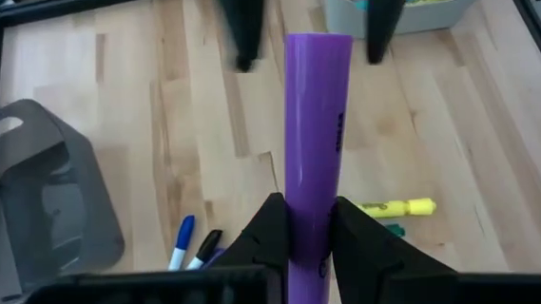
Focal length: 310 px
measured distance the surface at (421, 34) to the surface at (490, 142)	17 cm
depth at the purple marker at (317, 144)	8 cm
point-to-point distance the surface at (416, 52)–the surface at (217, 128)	28 cm
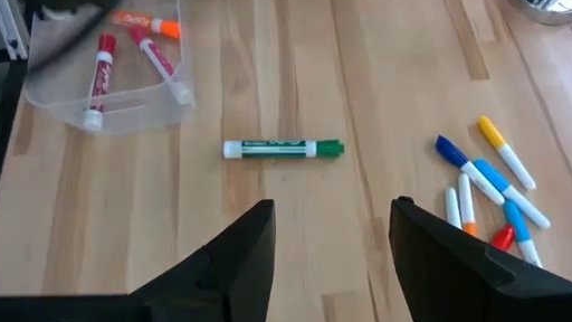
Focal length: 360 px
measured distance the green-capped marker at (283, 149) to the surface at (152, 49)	20 cm
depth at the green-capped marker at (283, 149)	37 cm
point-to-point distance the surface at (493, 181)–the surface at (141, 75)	40 cm
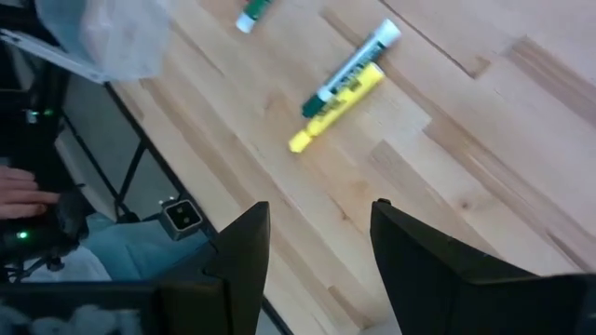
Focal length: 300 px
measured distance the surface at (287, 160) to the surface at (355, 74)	13 cm
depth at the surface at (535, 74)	23 cm
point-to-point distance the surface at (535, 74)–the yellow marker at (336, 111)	16 cm
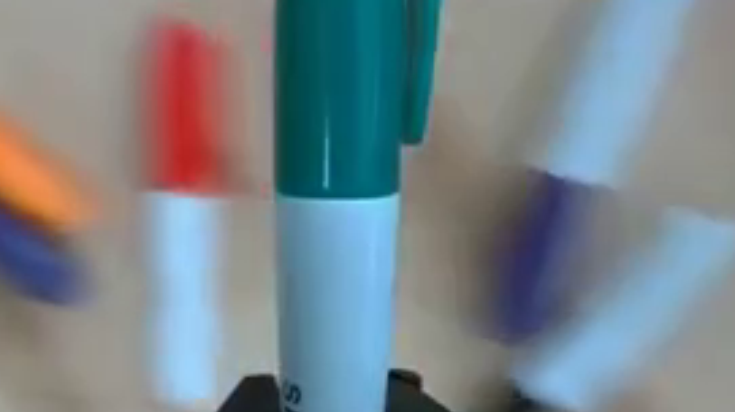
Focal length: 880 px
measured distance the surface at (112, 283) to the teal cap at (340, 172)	14 cm
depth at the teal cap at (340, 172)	8 cm
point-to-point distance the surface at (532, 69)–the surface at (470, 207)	3 cm
